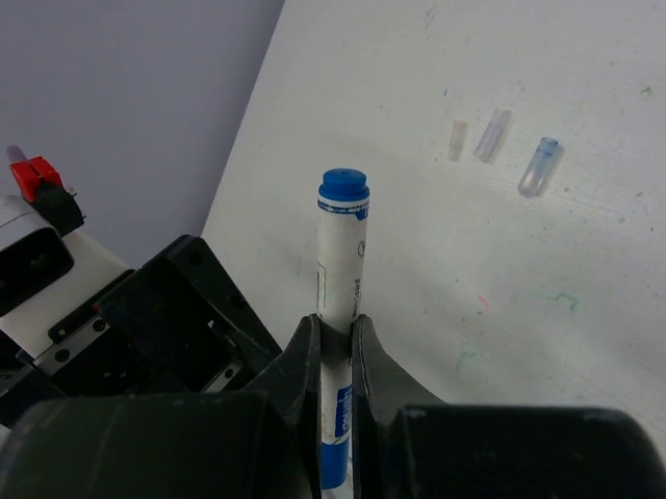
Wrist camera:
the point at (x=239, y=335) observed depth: 216 mm
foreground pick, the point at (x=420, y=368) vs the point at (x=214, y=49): the point at (x=420, y=368)
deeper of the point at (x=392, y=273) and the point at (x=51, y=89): the point at (x=51, y=89)
